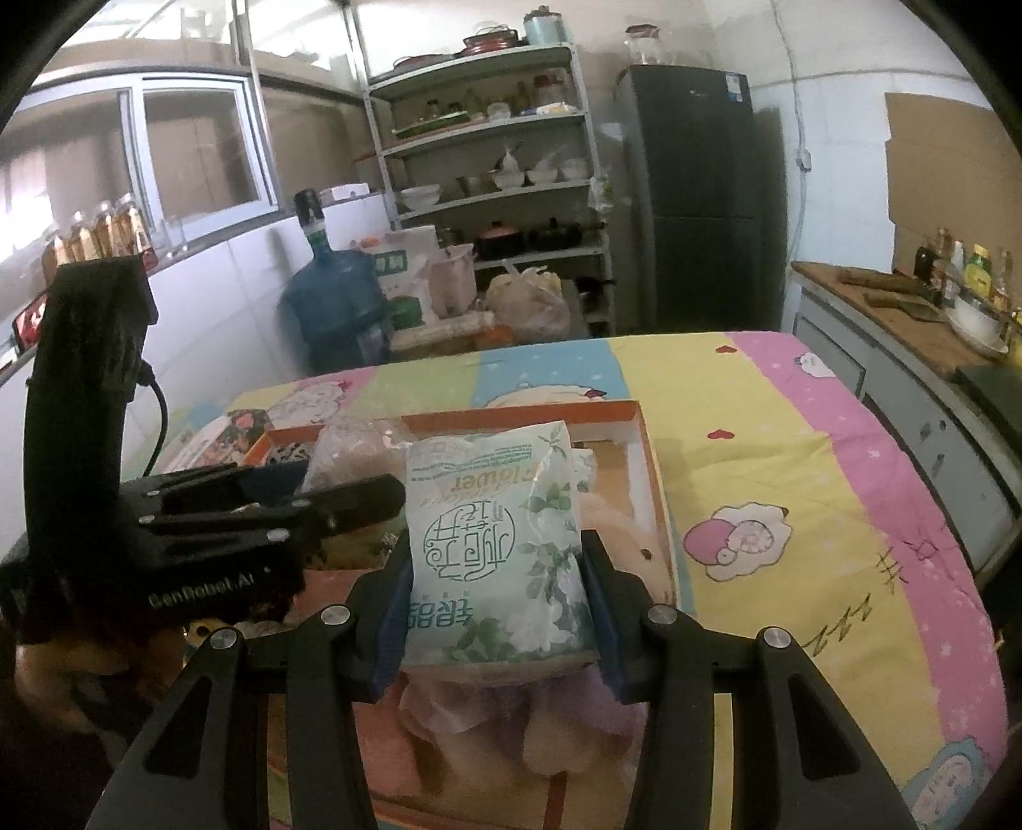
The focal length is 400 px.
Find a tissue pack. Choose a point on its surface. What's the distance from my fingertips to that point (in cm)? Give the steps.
Where the fingertips would meet: pixel (506, 545), depth ≈ 12.9 cm
Tissue pack: pixel (495, 543), depth ≈ 9.9 cm
Forward = object depth − fingertip depth = 9.9 − 12.9 = -3.0 cm
Right of the fingertips ≈ -0.3 cm
Down from the fingertips ≈ -0.9 cm
Straight-line distance = √(forward² + right² + down²) = √((-3.0)² + (-0.3)² + (-0.9)²) = 3.1 cm
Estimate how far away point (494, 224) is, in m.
1.81
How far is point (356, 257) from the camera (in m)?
0.92
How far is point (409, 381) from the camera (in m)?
0.39
